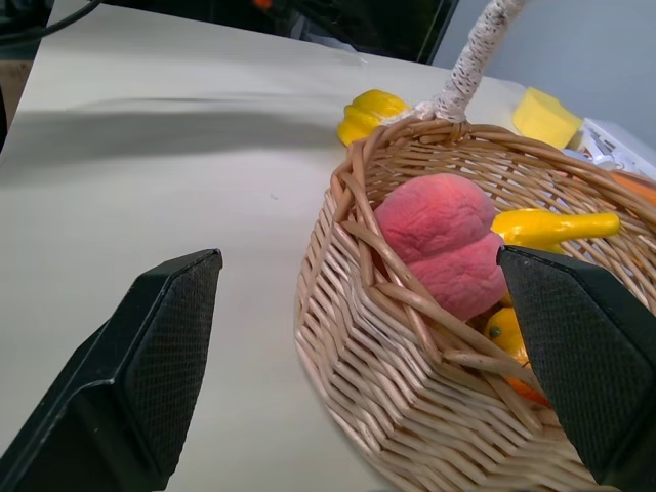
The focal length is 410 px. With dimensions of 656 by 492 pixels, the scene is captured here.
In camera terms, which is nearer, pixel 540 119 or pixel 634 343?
pixel 634 343

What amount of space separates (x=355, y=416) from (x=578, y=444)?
121 mm

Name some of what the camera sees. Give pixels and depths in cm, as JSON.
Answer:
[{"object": "peach", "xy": [440, 240], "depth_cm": 16.4}, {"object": "basket wall", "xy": [370, 338], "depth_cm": 15.7}]

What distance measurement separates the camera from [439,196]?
0.556 ft

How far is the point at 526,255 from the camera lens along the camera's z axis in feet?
0.300

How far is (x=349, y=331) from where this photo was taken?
0.536 ft

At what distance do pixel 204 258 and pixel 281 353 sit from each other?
0.134m

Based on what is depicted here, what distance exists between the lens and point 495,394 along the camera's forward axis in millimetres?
129

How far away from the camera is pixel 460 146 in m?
0.260

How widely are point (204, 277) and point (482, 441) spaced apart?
118 mm

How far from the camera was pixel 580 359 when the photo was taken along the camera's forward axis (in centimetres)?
7.2

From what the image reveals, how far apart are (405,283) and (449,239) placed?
0.038m

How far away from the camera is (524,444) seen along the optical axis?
13.4cm

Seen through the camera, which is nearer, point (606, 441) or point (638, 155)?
point (606, 441)

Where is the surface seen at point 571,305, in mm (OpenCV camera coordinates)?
(46, 11, 74)

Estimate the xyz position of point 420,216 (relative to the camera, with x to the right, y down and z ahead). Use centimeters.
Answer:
(4.0, -1.1, 16.5)

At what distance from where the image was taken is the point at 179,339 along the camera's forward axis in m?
0.074

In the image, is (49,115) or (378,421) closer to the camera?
(378,421)
